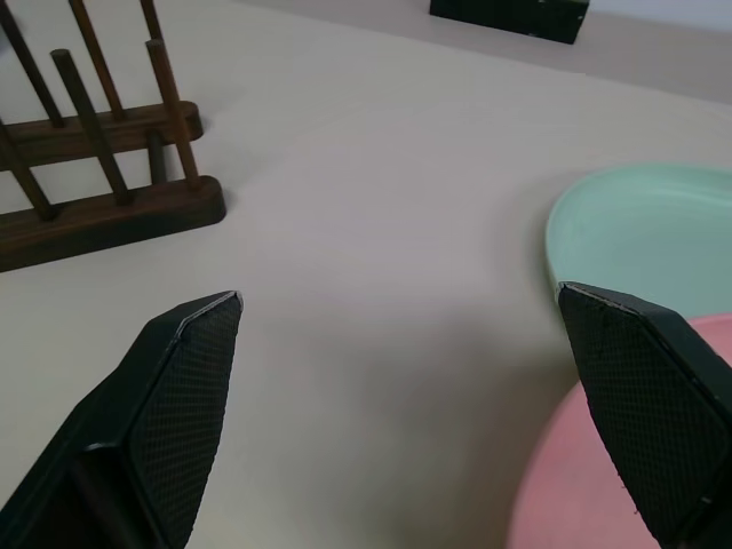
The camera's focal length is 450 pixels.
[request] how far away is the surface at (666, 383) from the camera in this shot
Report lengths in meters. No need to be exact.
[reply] The camera is 0.07 meters from the surface at (666, 383).
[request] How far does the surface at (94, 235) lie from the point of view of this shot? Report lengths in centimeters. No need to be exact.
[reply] I'd say 24 centimeters.
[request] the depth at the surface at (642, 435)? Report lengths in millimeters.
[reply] Close to 72 millimeters.
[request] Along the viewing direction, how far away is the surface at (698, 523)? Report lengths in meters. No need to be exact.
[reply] Its depth is about 0.06 meters.
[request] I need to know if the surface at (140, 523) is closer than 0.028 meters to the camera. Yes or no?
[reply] No.
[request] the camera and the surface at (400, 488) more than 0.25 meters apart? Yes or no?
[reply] No.
